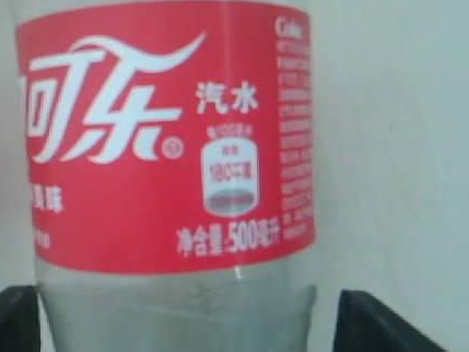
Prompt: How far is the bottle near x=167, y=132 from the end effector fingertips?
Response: 0.052 m

